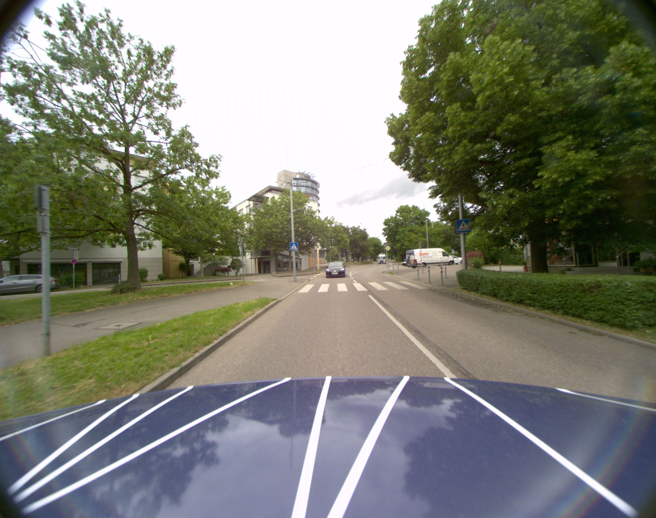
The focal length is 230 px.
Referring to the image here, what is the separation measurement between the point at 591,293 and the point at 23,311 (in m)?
16.4

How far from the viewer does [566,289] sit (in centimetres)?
505

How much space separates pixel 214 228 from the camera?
539 inches

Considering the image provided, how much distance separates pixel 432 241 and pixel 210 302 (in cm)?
5005

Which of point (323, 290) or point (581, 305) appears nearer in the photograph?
point (581, 305)

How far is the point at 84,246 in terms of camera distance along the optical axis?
2605 cm

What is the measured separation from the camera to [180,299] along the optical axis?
1050cm

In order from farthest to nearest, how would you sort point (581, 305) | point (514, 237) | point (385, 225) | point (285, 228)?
1. point (385, 225)
2. point (285, 228)
3. point (514, 237)
4. point (581, 305)

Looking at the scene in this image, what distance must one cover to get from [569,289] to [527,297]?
3.66 ft

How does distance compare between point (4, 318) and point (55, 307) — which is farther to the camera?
point (55, 307)

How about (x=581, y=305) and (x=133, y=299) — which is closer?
(x=581, y=305)

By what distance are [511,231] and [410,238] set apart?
1881 inches

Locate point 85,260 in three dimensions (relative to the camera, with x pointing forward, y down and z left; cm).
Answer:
(2610, -16, 2766)

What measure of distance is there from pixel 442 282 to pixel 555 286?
833 centimetres

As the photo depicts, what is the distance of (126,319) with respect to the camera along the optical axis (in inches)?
274

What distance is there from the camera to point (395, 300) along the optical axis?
29.2 feet

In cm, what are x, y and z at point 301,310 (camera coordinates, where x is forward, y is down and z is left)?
(777, 165, 94)

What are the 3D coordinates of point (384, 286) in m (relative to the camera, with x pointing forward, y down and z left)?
(13.21, 1.45, -3.14)

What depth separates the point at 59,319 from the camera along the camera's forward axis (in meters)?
7.22

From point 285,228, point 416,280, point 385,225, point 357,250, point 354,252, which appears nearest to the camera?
point 416,280

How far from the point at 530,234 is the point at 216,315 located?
9.38 meters

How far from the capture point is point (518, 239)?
7178 millimetres

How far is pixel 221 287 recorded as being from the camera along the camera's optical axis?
45.5 ft
